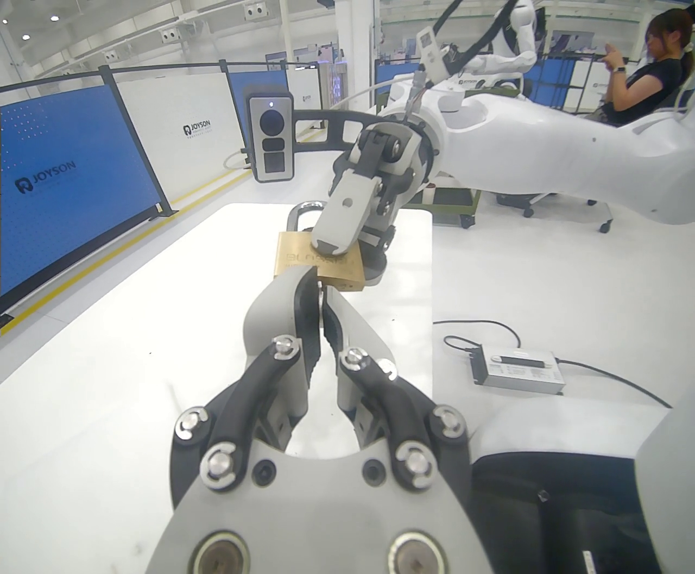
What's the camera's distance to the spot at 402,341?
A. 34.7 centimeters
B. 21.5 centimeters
A.
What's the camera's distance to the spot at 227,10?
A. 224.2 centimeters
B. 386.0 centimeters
B.
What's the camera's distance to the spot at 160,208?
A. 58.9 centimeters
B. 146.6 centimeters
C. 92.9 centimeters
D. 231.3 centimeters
D.
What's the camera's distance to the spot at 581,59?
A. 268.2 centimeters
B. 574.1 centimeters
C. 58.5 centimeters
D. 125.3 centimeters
A.
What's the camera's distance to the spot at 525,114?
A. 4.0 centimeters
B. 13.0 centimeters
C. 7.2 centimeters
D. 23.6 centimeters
D.
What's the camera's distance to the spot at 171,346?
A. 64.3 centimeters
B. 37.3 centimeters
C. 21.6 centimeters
B.
